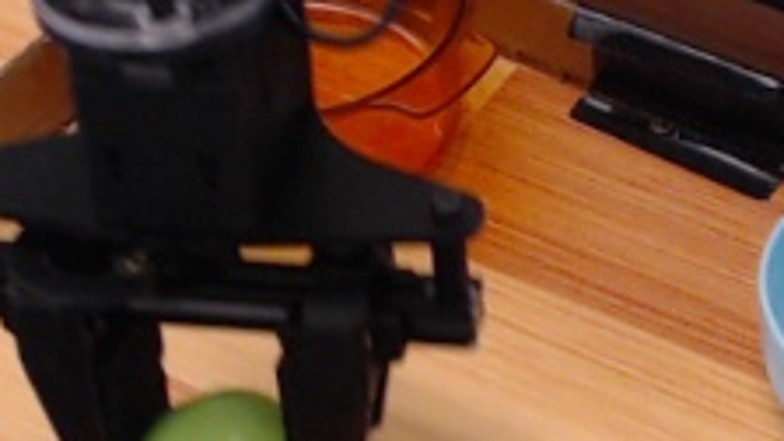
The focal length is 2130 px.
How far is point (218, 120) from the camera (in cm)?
34.3
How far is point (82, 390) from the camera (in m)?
0.388
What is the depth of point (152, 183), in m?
0.355
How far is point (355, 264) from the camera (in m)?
0.371
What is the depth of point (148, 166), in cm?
35.2
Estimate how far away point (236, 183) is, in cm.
35.2
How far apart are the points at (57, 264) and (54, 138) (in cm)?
2.3
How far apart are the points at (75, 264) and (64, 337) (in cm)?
1.3
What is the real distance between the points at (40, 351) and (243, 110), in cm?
7.0
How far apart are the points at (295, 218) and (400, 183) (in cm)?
2.0
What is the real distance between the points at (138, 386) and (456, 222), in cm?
8.6
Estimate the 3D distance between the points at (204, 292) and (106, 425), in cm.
3.6
